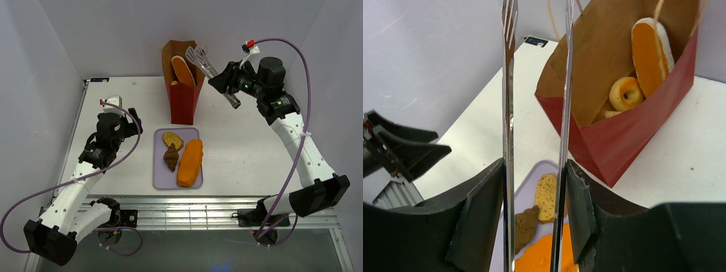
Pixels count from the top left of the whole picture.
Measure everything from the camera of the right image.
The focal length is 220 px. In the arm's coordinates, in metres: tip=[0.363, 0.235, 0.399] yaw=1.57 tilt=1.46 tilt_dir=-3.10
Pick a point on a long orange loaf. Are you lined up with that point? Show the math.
Long orange loaf: at (649, 48)
Spot straight below the gripper: (612, 240)
Gap right in the image ≈ 0.150 m
Gap up in the image ≈ 0.339 m
Image right, in the arm's axes = (cos(yaw), sin(yaw)) = (cos(1.57), sin(1.57)) = (0.001, 1.000)
Image up, in the arm's axes = (-sin(yaw), cos(yaw)) = (-1.000, 0.001)
Move = gap right × image right + gap up × image up = 0.150 × (0.001, 1.000) + 0.339 × (-1.000, 0.001) = (-0.339, 0.150) m
Goal = tip + move = (0.363, 0.235) + (-0.339, 0.150) = (0.024, 0.385) m
Length of the move = √((-0.339)² + 0.150²) = 0.371 m
Lined up (within 0.02 m)? 0.371 ≥ 0.02, so no
